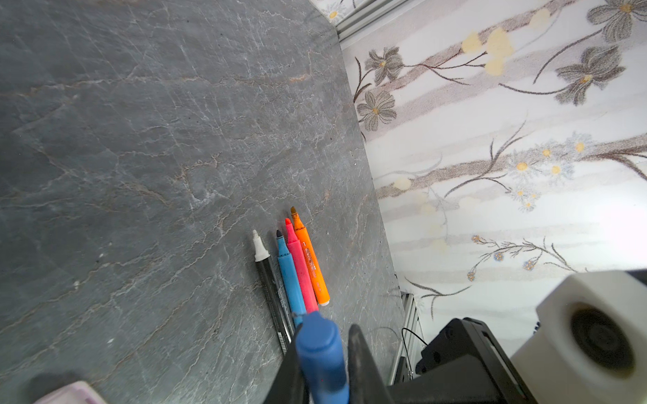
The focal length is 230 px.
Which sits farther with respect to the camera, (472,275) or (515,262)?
(472,275)

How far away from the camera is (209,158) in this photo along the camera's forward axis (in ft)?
0.656

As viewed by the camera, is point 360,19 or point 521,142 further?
point 360,19

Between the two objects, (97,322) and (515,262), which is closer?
(97,322)

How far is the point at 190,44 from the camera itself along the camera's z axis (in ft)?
0.670

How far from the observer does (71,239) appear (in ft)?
0.401

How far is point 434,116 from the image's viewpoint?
1.879 feet

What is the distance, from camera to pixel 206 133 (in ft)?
0.660

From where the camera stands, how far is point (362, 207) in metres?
0.482

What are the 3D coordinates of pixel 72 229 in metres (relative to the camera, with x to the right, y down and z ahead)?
(-0.130, 0.013, 0.124)

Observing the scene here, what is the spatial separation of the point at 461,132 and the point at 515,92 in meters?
0.120

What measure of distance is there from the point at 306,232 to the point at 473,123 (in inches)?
19.69

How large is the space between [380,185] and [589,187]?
1.428 ft

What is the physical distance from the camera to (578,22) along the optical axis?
1.414ft

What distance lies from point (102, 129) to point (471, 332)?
24.9cm

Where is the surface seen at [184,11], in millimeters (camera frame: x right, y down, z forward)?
(-121, -156, 205)

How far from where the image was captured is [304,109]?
353mm
